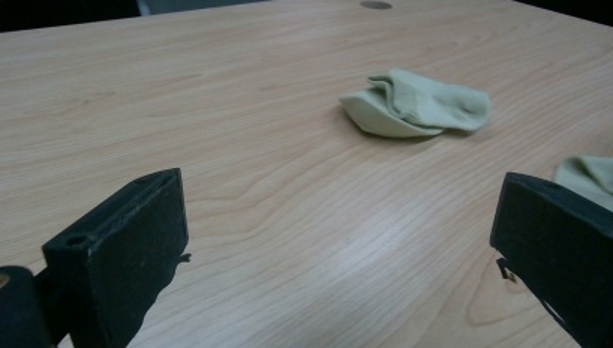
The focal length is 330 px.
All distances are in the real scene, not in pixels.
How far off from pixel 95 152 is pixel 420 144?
21.9 centimetres

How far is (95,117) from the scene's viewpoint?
24.2cm

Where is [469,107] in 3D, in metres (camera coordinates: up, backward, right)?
(0.050, -0.241, 0.122)

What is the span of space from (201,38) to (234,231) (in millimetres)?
293

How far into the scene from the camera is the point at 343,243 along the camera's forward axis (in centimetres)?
16.3

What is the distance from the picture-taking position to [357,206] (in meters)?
0.18

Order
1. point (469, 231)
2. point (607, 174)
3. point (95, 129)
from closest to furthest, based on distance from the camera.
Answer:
point (469, 231) < point (607, 174) < point (95, 129)

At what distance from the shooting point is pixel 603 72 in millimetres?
338

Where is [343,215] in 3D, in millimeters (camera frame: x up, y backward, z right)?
(-22, -177, 20)

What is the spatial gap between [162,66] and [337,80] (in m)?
0.17

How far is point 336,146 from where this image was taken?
0.22 metres

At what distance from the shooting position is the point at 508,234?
0.277 ft

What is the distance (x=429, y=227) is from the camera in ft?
0.57

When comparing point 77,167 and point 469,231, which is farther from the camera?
point 77,167

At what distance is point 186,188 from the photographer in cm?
18.9

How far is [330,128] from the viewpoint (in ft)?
0.79

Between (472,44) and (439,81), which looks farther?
(472,44)

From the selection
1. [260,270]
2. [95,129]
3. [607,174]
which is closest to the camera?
[260,270]

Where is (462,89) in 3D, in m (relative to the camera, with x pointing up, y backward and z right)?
(0.066, -0.251, 0.121)

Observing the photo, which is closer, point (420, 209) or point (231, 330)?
point (231, 330)

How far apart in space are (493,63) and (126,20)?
1.468 feet

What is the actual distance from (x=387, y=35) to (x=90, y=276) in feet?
1.38

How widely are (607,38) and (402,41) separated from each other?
0.29m
